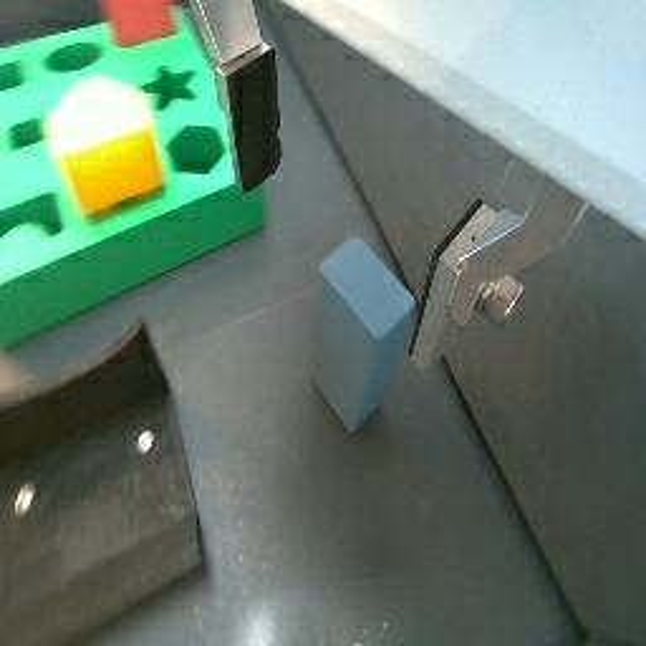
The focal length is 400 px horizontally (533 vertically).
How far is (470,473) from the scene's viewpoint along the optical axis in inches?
11.36

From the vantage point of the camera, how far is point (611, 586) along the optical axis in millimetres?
235

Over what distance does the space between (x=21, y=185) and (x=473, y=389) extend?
0.37 meters

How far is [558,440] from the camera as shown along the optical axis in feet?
0.85

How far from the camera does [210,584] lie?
0.812ft

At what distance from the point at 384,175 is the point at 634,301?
0.691ft

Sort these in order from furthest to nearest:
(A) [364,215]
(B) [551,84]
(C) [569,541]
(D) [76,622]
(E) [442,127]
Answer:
1. (A) [364,215]
2. (E) [442,127]
3. (C) [569,541]
4. (D) [76,622]
5. (B) [551,84]

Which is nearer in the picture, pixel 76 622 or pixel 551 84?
pixel 551 84

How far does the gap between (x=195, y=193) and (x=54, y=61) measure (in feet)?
0.70

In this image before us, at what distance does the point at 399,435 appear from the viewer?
29.7 cm

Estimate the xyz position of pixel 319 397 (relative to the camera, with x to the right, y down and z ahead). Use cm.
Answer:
(0.3, 4.3, 30.6)

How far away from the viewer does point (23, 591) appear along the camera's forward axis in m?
0.23

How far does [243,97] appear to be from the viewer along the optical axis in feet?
0.45

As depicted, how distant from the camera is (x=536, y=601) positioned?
10.05 inches

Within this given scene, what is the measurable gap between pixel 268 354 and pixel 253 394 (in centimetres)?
2.9

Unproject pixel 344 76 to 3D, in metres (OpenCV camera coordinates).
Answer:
(0.031, -0.199, 0.423)

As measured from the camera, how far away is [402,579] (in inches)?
10.08

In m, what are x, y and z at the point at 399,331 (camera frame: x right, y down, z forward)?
(0.049, 0.004, 0.229)

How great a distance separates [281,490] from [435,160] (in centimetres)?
24.1

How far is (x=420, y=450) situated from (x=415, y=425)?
1.5 cm

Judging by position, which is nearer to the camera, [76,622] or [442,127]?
[76,622]

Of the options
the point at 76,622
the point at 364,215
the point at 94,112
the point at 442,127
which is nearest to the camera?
the point at 76,622
